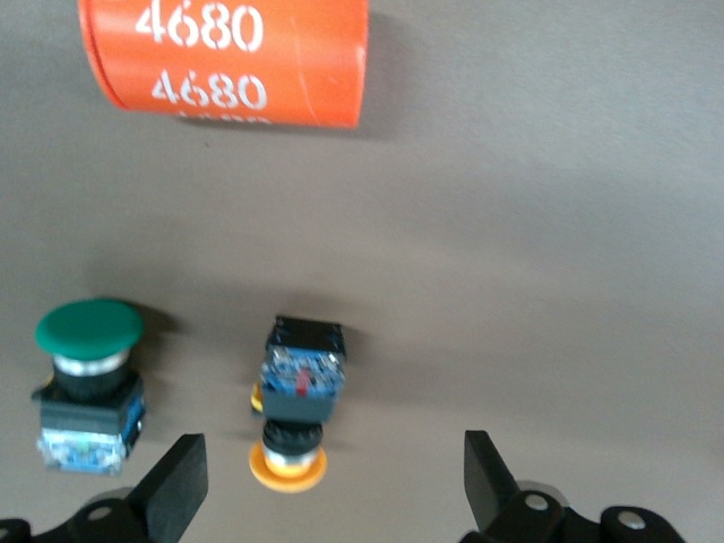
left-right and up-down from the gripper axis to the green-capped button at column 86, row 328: 4.2 inches left / 1.5 inches up
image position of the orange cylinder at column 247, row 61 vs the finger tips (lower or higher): higher
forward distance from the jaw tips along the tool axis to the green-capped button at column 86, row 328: 0.9 inches
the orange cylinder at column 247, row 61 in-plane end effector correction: 1.0 inches left / 5.1 inches up
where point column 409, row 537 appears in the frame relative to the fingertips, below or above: below
